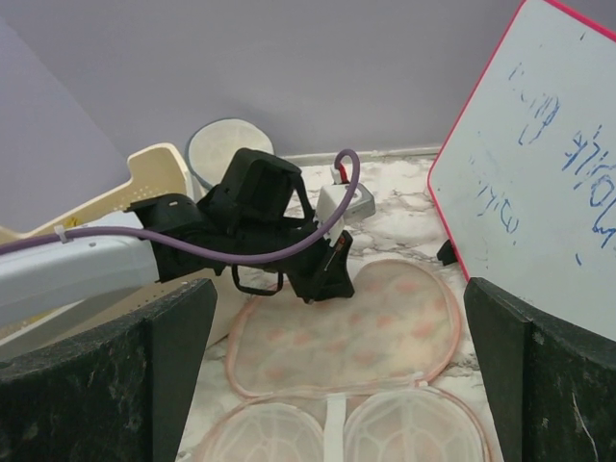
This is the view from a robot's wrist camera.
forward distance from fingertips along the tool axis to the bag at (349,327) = 18.0 centimetres
